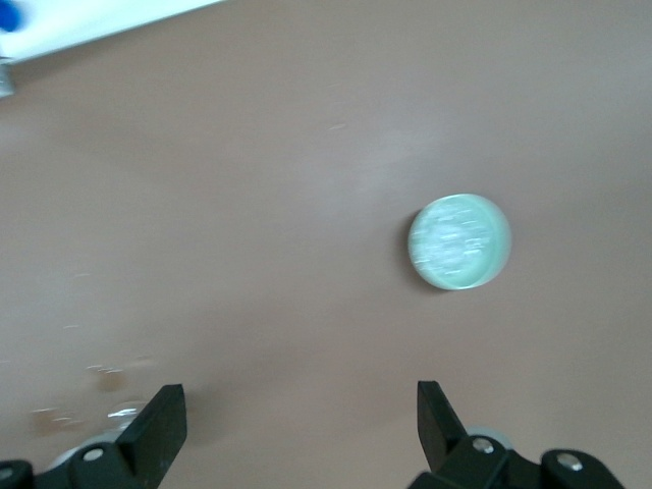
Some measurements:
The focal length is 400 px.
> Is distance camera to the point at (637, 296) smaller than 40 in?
Yes
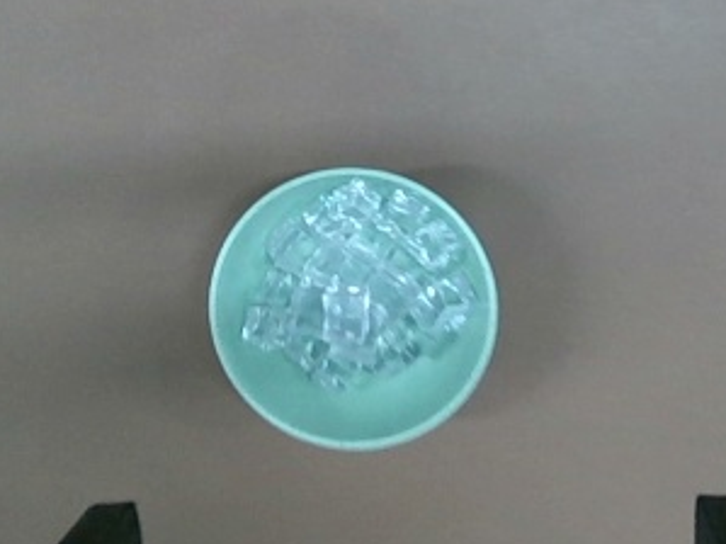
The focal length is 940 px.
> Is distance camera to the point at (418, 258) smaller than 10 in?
No
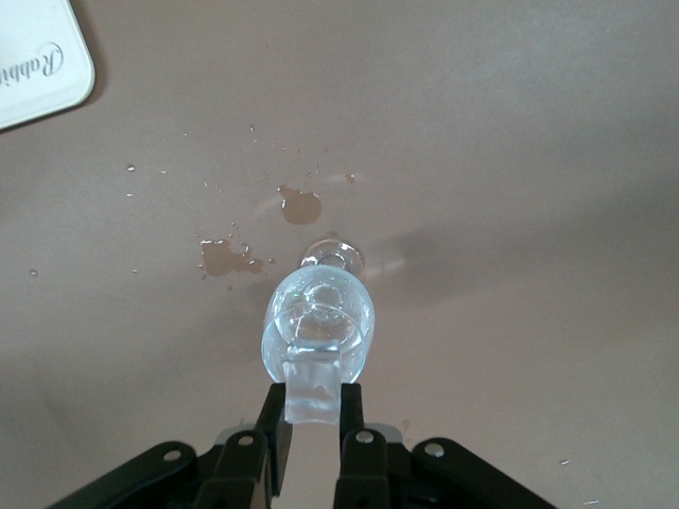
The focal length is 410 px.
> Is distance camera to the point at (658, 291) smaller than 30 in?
Yes
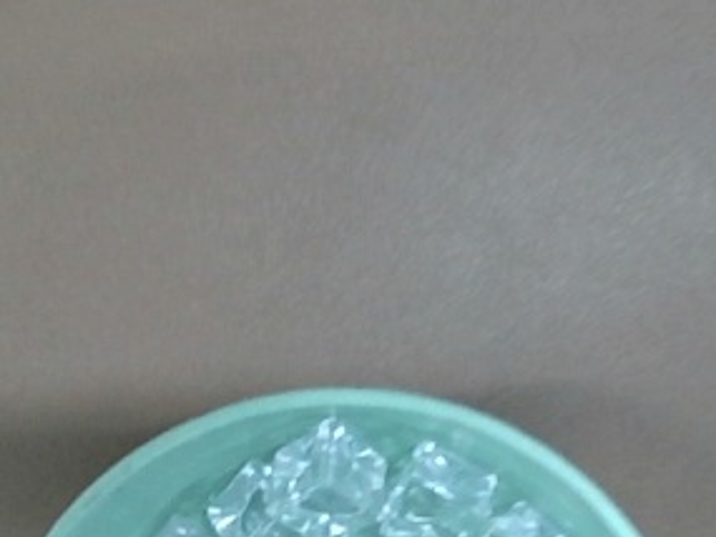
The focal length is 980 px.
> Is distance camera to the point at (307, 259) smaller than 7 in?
No
